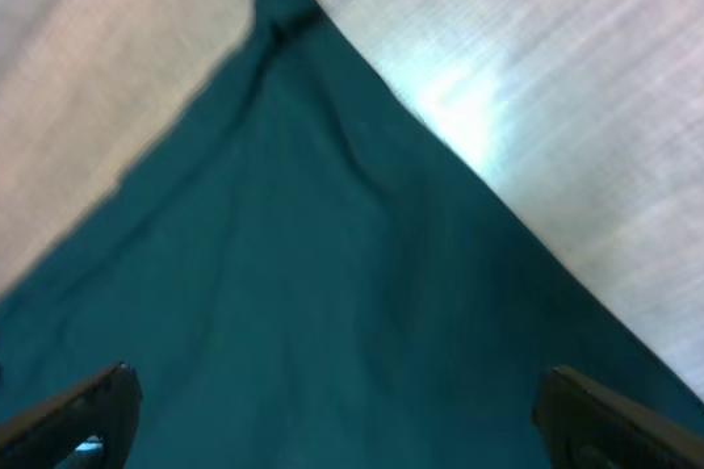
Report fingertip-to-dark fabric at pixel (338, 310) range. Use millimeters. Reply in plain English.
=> The fingertips are 184mm from the dark fabric at pixel (338, 310).
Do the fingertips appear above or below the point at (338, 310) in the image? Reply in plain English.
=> The fingertips appear below the point at (338, 310) in the image.
